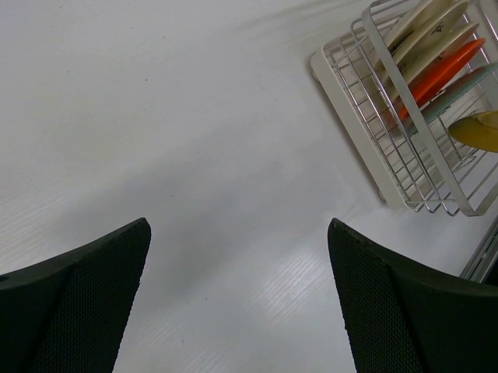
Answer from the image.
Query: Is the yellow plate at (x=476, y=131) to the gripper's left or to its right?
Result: right
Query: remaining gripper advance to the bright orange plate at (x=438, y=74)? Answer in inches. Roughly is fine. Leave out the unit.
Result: 12
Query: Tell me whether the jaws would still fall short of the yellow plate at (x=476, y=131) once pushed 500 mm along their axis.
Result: No
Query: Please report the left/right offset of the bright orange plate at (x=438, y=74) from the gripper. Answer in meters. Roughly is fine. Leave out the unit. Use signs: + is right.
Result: +0.26
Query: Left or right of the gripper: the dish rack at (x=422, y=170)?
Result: right
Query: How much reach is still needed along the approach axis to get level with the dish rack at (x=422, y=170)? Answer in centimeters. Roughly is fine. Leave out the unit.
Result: 22
